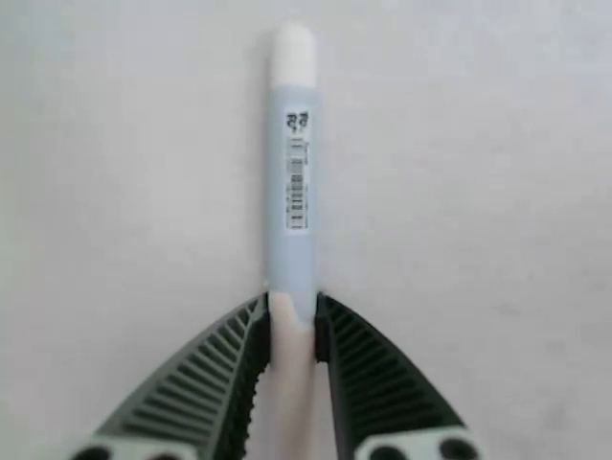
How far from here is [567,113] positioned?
0.119 metres

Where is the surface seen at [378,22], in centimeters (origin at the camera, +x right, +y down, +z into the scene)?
(2.0, -5.8, 12.1)

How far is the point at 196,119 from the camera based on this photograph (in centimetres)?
13.1

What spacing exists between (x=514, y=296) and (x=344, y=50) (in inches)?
3.45

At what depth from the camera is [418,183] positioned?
12.6 centimetres

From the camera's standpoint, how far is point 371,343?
4.18 inches

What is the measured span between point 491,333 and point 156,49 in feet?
0.433

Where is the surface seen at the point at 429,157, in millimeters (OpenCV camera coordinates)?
(35, -21, 124)

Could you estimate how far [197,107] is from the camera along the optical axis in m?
0.130

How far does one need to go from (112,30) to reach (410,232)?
10.7 cm

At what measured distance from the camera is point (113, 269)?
0.142 m

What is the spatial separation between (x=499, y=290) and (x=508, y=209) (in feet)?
0.080

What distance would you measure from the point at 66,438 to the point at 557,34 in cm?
20.2

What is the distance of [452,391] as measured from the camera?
0.136 metres

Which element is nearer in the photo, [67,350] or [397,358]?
[397,358]

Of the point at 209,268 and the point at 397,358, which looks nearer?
the point at 397,358

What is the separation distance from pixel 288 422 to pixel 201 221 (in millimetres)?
66

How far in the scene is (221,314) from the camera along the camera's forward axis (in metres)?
0.141

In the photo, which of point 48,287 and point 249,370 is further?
point 48,287

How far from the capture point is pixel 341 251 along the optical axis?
0.132 metres

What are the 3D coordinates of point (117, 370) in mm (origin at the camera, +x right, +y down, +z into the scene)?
(-64, 48, 149)
